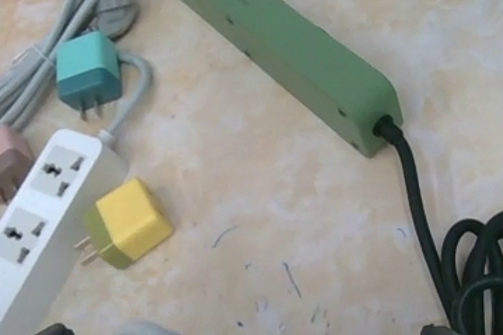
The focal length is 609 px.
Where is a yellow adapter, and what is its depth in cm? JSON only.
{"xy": [126, 221], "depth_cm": 36.9}
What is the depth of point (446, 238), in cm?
30.4
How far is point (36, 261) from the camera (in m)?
0.379
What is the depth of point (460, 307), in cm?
27.6
